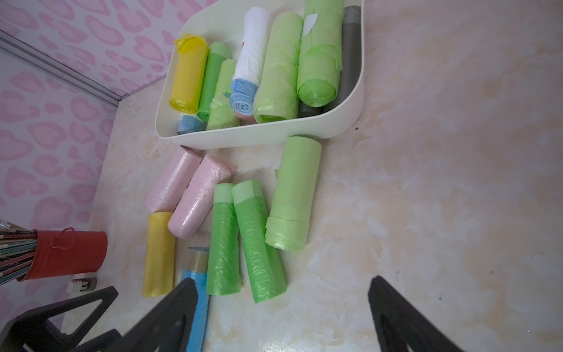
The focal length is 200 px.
(1) How far from pixel [275, 184] is pixel [159, 325], in meters? Leave out the unit.
Solution: 0.248
(2) Pixel [434, 40] and pixel [72, 114]: which of them is farther from the lens?
Solution: pixel [72, 114]
(3) Say the depth of pixel [275, 184]. [meters] Leave out the unit.
Solution: 0.312
(4) For this image, determine the depth of pixel [159, 325]. [meters] Leave out the unit.
Solution: 0.069
(5) Say whether pixel [200, 251] is located less than 0.6 metres from the camera that shot this. (Y/N)
Solution: Y
